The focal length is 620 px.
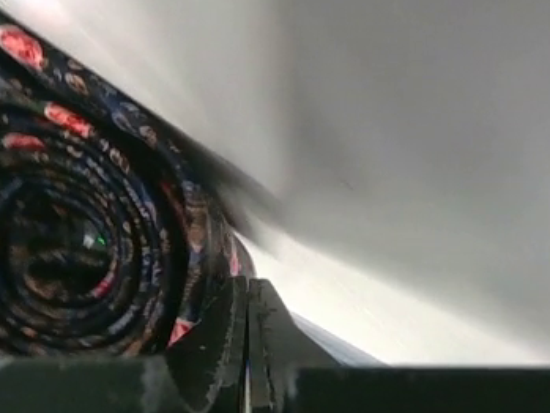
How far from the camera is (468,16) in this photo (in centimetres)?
6.8

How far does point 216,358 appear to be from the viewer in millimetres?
81

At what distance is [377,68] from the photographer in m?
0.089

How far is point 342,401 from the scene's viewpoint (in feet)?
0.111

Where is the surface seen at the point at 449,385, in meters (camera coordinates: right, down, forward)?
(0.010, 0.010, 0.034)

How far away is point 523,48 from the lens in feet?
0.220

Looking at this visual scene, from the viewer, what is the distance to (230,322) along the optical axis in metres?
0.097

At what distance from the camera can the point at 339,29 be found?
85mm

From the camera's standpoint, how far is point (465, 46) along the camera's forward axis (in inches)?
2.86

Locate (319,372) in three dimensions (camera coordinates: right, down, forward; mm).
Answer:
(3, 10, 36)

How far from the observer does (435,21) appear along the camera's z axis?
72 millimetres
